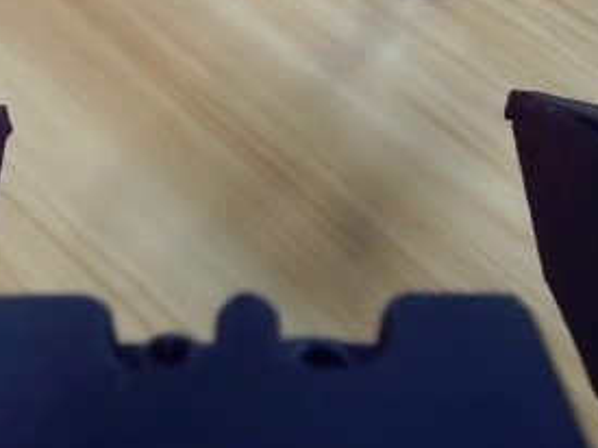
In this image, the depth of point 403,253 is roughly 27.6 cm.
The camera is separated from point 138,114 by 28.6 cm.
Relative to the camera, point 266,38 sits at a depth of 29.4 cm.
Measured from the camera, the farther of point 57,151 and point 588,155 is point 57,151.
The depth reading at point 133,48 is 29.2 cm.
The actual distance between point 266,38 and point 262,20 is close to 0.9 cm.
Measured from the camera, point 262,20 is 29.6 cm away.
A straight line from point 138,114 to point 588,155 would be 22.4 cm long.
